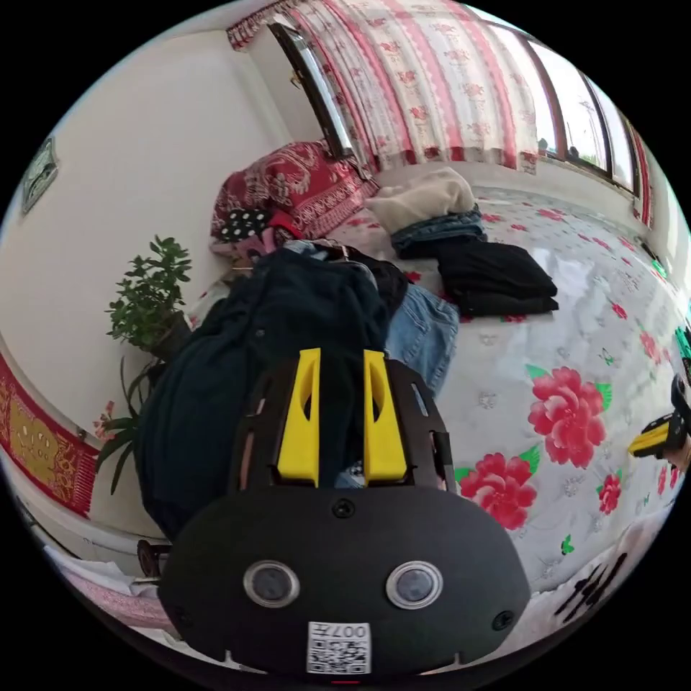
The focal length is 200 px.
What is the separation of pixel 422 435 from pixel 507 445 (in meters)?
0.344

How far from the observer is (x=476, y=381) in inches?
14.07

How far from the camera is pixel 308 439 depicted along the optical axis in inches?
2.74

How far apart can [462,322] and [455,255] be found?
0.726 feet

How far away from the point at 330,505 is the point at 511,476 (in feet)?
1.240

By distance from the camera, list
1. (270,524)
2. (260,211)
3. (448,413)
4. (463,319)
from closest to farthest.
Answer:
(270,524) < (448,413) < (463,319) < (260,211)

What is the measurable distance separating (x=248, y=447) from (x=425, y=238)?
2.327ft

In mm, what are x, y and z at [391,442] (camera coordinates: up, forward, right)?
(-34, 70, 16)

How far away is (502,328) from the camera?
40.4 cm

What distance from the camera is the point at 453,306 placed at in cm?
46.0

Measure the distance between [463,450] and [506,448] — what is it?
82 millimetres

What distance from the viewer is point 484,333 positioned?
415 millimetres

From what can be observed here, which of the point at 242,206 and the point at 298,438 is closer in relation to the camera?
the point at 298,438

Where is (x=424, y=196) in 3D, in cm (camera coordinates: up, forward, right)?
(48.8, 50.1, 23.9)

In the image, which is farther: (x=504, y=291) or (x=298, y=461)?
(x=504, y=291)

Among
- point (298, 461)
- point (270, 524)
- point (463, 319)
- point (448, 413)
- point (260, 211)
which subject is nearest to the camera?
point (270, 524)

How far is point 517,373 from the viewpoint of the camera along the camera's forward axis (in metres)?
0.331

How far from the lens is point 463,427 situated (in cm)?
31.7

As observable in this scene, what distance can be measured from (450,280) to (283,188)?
947mm

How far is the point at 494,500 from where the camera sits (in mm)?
223

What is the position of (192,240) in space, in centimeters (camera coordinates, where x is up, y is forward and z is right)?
(65.9, 88.5, -93.7)

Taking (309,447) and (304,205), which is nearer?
(309,447)

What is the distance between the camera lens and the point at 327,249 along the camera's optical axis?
401 millimetres
